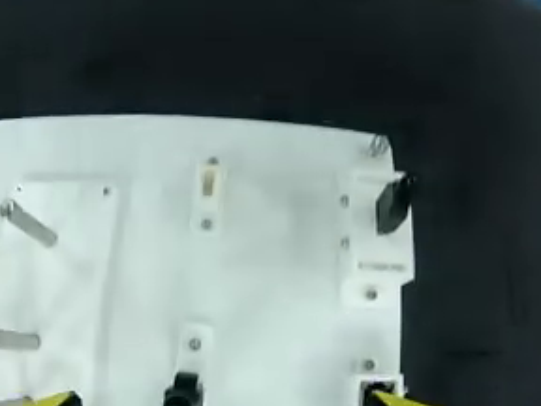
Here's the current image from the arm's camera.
Q: If I drew a straight line from the spot at x=478, y=188 to the spot at x=414, y=371, how long would it be in metres? Answer in a sentence.
A: I'd say 0.112 m.
Q: How far does the spot at x=402, y=354 lie from the point of view of this shot in metres? Answer in a sentence.
A: That's 0.171 m.
Q: I'd like to know the distance between the spot at x=402, y=354 and the spot at x=14, y=49. (in metres) Tell me briefly.
A: Roughly 0.314 m.
Q: Which one's further back, the spot at x=14, y=49 or the spot at x=414, y=371? Tell me briefly.
A: Farther: the spot at x=14, y=49
